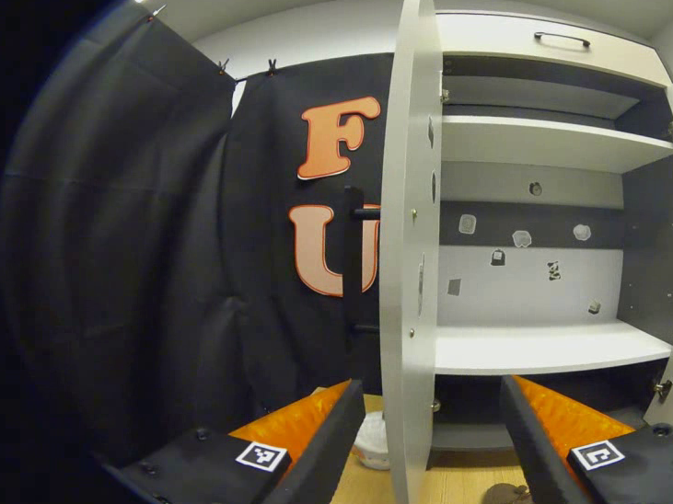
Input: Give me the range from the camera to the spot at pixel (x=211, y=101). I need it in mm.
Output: roughly 930mm
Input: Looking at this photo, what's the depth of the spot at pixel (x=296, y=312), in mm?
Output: roughly 977mm
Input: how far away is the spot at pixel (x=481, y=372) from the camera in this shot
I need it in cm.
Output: roughly 37.0cm
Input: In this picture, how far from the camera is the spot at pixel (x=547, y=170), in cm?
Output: roughly 51.7cm
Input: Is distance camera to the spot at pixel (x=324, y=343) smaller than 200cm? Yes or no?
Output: yes
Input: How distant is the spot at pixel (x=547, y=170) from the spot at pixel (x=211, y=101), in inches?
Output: roughly 45.6in
